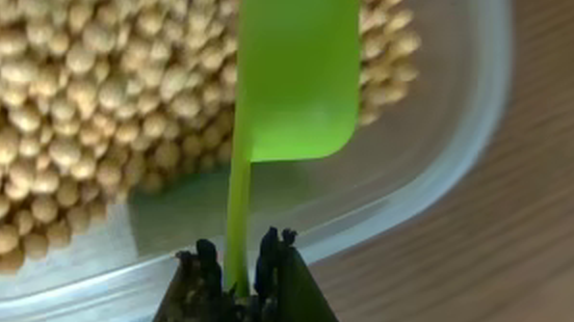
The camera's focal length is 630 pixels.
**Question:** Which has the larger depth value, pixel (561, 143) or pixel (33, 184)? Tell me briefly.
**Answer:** Ranking pixel (561, 143) and pixel (33, 184) by depth, the farther comes out as pixel (561, 143).

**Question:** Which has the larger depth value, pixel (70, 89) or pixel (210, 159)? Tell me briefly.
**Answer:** Ranking pixel (70, 89) and pixel (210, 159) by depth, the farther comes out as pixel (210, 159).

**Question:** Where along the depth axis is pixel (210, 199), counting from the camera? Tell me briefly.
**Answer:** The camera sees pixel (210, 199) at a depth of 16 centimetres.

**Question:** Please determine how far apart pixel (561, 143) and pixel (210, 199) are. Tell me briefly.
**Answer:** distance from pixel (561, 143) to pixel (210, 199) is roughly 16 centimetres

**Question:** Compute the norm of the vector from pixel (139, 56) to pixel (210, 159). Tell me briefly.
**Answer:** Pixel (139, 56) and pixel (210, 159) sit about 4 centimetres from each other.

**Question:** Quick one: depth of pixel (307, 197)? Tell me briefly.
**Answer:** Pixel (307, 197) appears at a camera distance of 16 centimetres.

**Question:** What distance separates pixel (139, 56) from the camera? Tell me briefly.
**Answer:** Relative to the camera, pixel (139, 56) sits at a depth of 15 centimetres.

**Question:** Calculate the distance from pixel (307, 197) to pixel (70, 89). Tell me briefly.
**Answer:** The Euclidean distance from pixel (307, 197) to pixel (70, 89) measures 6 centimetres.

